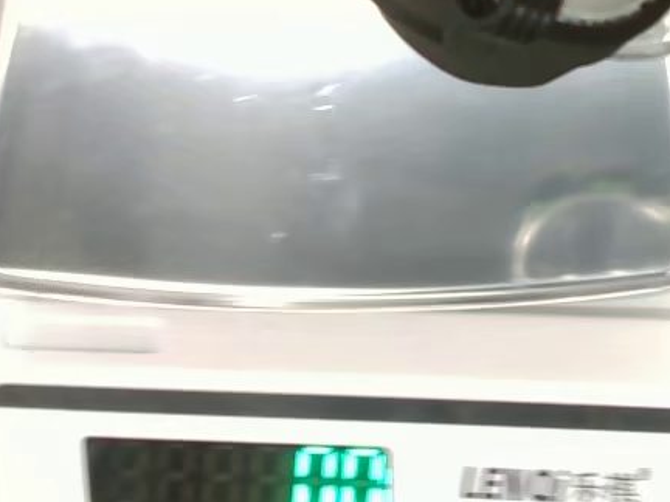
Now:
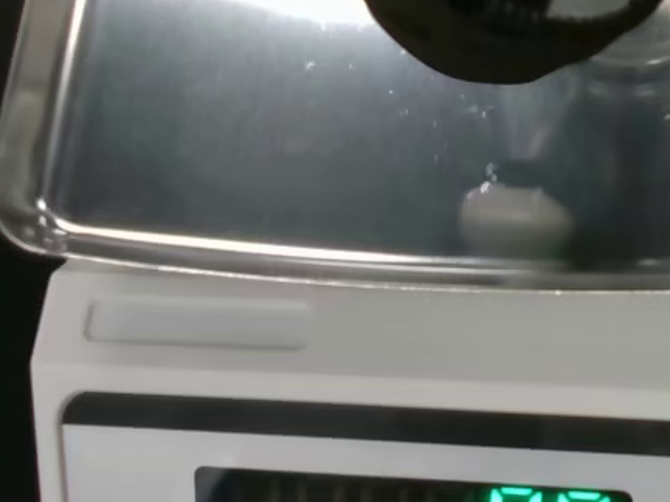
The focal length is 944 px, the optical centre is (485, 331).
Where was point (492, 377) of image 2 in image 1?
[294, 370]
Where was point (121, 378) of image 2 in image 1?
[29, 374]
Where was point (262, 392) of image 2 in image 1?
[132, 383]
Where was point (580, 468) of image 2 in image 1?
[358, 432]
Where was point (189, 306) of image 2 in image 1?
[79, 322]
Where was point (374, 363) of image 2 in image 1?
[211, 361]
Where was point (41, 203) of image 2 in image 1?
out of view
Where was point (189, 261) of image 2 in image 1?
[75, 292]
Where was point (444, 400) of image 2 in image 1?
[261, 387]
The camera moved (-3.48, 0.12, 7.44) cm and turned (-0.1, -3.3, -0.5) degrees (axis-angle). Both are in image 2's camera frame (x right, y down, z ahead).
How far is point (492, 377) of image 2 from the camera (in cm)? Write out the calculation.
In image 1: (294, 370)
Lens distortion: small
Corrected for the turn = (294, 370) rotated by (0.1, 3.3, 0.5) degrees = (350, 367)
Disparity in x = 350 - 492 = -142 px
Pixels from centre = 350 - 485 = -135 px
Depth = (focal length · move right - pixels from centre · move ahead) / disparity = (944 · (-3.48) - (-135) · 7.44) / (-142) = (-3285.12 - (-1004.4)) / (-142) = -2280.72 / (-142) = 16.1 cm
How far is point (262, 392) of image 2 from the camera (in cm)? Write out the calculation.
In image 1: (132, 383)
Lens distortion: small
Corrected for the turn = (132, 383) rotated by (0.1, 3.3, 0.5) degrees = (192, 378)
Disparity in x = 192 - 262 = -70 px
Pixels from centre = 192 - 485 = -293 px
Depth = (focal length · move right - pixels from centre · move ahead) / disparity = (944 · (-3.48) - (-293) · 7.44) / (-70) = (-3285.12 - (-2179.92)) / (-70) = -1105.2 / (-70) = 15.8 cm
